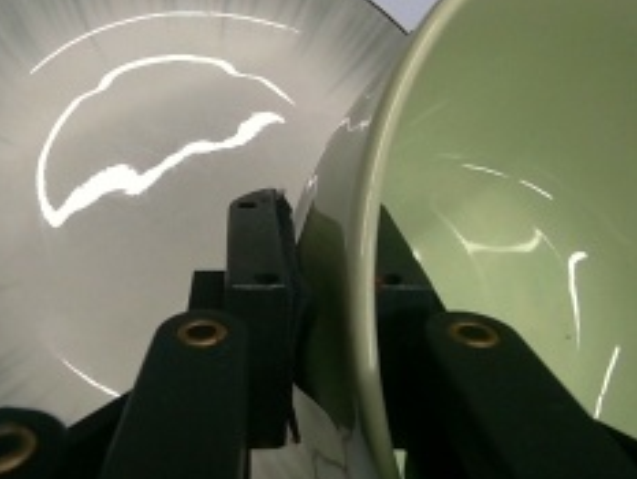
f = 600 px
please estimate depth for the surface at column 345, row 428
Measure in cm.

8 cm or so.

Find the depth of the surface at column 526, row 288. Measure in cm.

The surface at column 526, row 288 sits about 16 cm away.

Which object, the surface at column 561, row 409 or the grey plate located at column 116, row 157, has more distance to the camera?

That would be the grey plate located at column 116, row 157.

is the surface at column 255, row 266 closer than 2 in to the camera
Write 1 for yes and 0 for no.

0

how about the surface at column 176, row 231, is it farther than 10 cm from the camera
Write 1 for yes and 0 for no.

1

